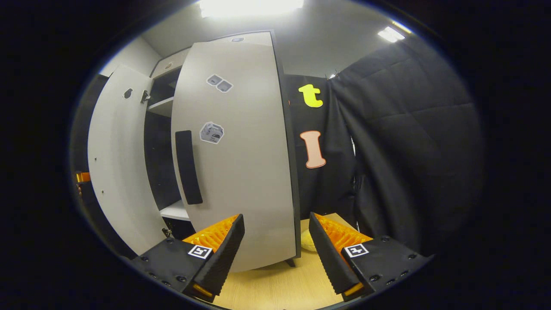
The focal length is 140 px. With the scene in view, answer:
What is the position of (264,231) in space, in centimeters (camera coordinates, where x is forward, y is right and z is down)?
(30.8, -2.9, 21.6)

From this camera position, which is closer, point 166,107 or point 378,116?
point 166,107

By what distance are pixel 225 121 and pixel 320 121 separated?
0.926 meters

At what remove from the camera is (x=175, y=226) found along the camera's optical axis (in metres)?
0.370

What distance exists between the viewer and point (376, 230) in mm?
641

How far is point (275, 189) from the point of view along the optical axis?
0.310 meters

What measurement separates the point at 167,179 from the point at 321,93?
130.1 cm

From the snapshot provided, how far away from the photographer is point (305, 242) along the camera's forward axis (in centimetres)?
51.0

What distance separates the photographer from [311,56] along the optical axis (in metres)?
1.098

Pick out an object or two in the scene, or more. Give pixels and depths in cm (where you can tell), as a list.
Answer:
- dark vertical handle [188, 167]
- white shelf [174, 211]: 34.6 cm

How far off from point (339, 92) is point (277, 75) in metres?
0.950

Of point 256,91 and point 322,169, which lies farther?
point 322,169

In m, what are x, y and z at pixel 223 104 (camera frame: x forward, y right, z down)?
(0.255, -0.111, -0.129)

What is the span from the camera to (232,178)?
0.274 meters

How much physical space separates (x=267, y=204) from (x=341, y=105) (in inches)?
43.11

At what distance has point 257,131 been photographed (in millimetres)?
288

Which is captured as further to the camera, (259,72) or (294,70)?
(294,70)

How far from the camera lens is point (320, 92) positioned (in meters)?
1.051
